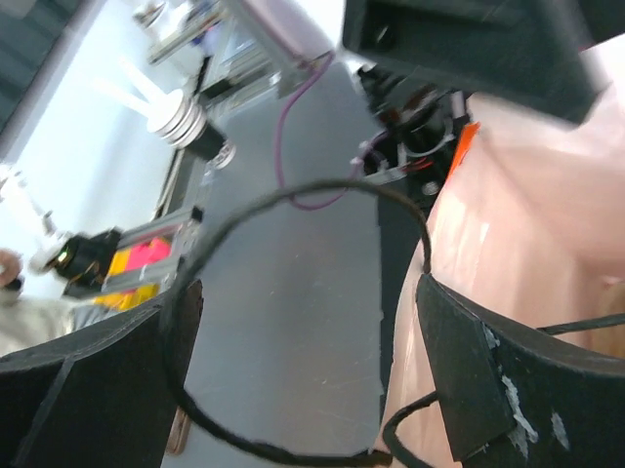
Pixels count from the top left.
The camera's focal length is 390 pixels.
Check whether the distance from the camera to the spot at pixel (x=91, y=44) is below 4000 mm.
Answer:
Yes.
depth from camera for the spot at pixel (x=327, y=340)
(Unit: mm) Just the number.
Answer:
468
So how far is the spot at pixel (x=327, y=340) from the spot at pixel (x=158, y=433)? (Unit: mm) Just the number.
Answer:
373
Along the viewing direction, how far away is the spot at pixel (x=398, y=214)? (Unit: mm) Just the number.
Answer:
486
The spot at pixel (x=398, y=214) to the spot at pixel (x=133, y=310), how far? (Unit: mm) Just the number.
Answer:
414
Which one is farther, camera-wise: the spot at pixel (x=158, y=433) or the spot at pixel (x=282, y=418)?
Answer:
spot at pixel (x=282, y=418)
